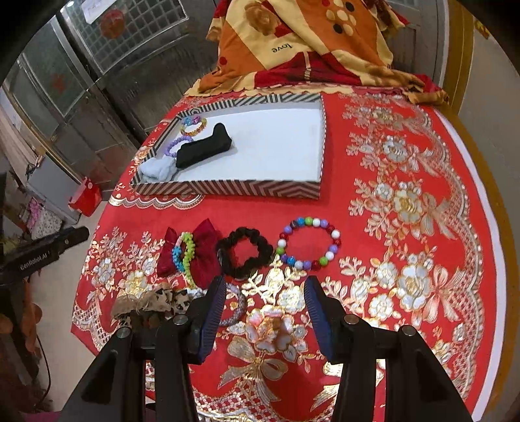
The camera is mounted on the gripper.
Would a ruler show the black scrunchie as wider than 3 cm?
Yep.
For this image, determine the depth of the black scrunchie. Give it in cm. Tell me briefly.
Estimated at 21.8 cm.
